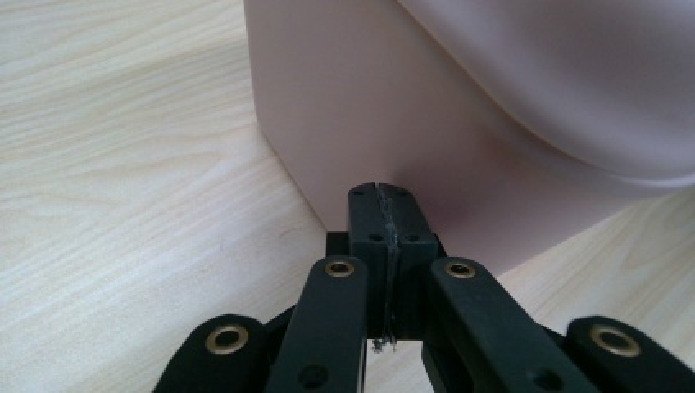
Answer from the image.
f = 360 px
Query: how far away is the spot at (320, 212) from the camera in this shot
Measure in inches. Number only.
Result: 7.0
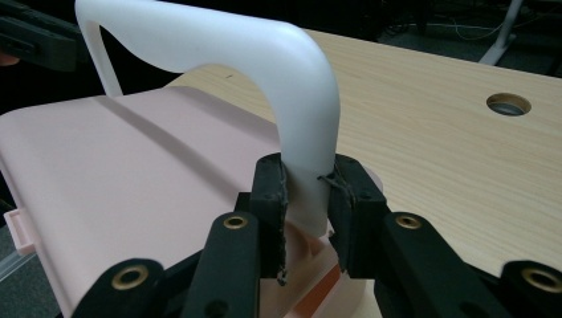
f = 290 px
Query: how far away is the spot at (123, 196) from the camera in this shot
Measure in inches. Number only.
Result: 5.7
